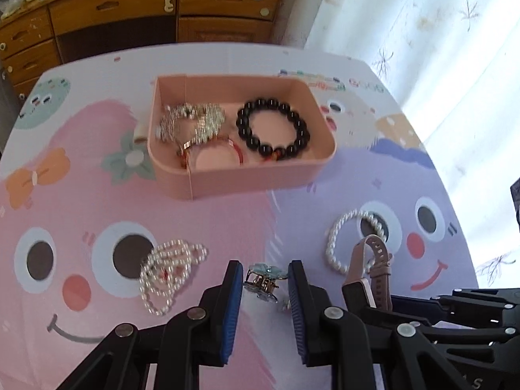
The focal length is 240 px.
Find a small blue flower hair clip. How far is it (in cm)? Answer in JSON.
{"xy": [262, 282], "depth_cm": 12.4}
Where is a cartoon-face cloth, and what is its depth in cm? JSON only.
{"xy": [75, 229], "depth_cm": 18.1}
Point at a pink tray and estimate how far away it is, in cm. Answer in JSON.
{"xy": [256, 180], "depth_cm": 22.0}
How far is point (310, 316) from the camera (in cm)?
7.5
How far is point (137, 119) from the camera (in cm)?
25.0
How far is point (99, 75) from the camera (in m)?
0.272
